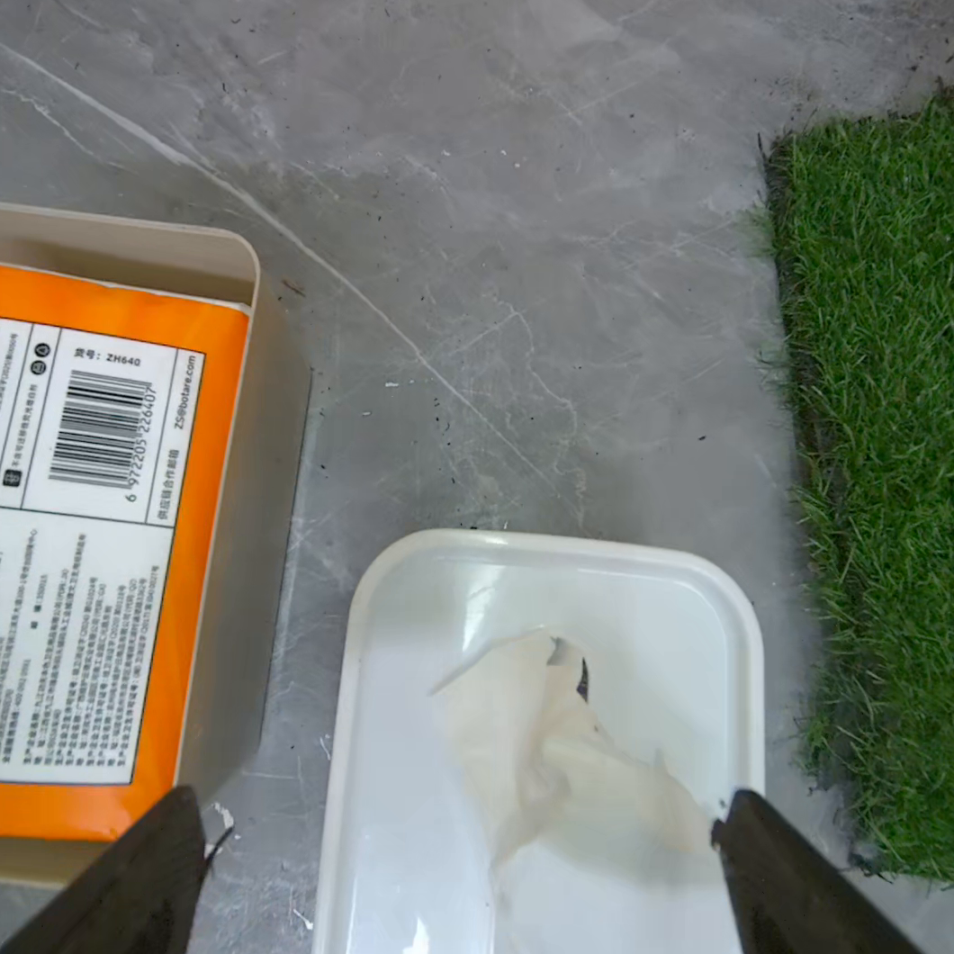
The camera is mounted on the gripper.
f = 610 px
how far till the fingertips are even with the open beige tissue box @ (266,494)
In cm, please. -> Around 13.8 cm.
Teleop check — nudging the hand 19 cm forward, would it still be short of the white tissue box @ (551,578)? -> No.
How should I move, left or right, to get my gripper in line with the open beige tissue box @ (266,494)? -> Left.
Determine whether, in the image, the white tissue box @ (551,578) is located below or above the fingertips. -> Above.
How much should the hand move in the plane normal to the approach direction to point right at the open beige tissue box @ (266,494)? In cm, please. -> 7.1 cm left; 2.1 cm down.
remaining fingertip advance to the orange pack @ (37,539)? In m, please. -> Around 0.087 m.
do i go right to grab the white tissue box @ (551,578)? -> Yes.
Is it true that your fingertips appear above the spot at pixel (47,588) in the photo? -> No.
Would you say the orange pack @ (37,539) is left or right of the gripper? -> Left.
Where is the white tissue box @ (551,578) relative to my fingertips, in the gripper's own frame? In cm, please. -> 2.9 cm right; 2.1 cm down; 8.9 cm forward.
